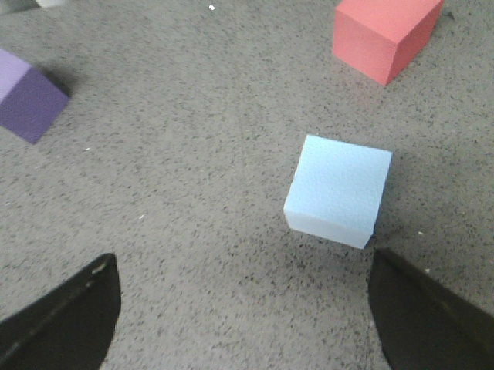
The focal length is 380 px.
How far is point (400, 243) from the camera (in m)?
0.296
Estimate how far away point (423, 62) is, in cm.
34.6
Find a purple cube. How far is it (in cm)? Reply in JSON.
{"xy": [32, 102], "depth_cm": 36.4}
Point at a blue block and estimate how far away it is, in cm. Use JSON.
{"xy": [333, 200], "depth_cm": 25.6}
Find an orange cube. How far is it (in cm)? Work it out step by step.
Location: (380, 35)
Edge pixels: (333, 42), (426, 42)
Size in pixels = 426 − 333 = 93 px
True size ≈ 8.0 cm
Distance = focal length × true size / size in pixels = 380 × 8.0 / 93 = 32.7 cm
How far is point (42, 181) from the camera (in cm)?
37.2
